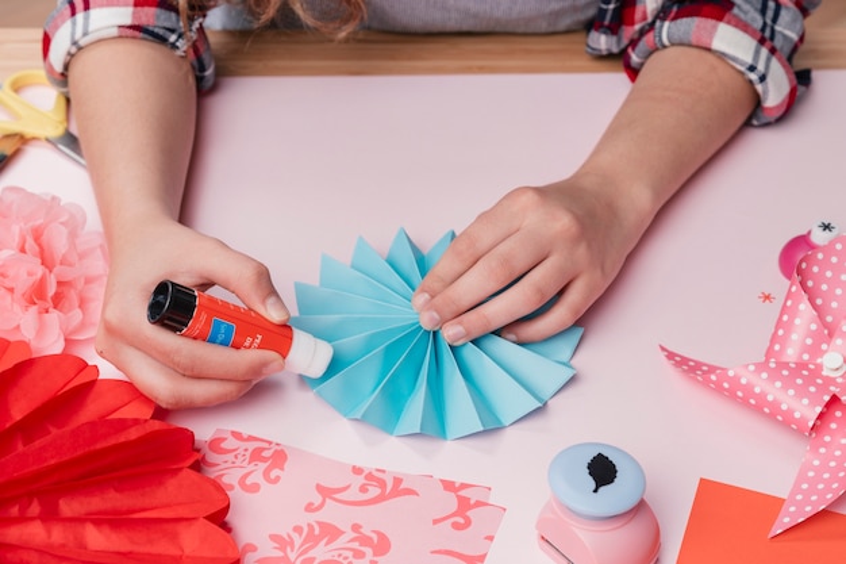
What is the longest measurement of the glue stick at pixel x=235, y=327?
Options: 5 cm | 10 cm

10 cm

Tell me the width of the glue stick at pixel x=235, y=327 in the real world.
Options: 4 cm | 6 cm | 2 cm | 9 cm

2 cm

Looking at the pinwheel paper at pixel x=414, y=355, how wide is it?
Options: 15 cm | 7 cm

15 cm

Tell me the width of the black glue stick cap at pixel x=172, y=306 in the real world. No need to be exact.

3 cm

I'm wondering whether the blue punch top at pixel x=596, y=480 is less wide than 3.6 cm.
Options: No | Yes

No

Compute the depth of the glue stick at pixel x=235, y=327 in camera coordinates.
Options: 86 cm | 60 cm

86 cm

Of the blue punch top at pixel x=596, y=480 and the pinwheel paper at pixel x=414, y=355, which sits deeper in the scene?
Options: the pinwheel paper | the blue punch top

the pinwheel paper

